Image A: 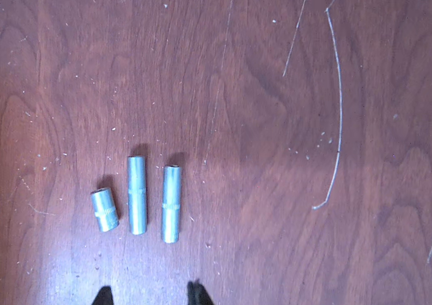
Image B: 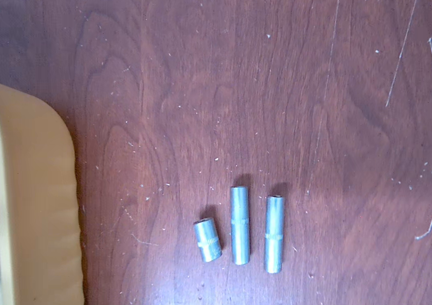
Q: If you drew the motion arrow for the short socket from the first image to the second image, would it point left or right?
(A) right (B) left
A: (A)
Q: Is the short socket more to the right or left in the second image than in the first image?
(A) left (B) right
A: (B)
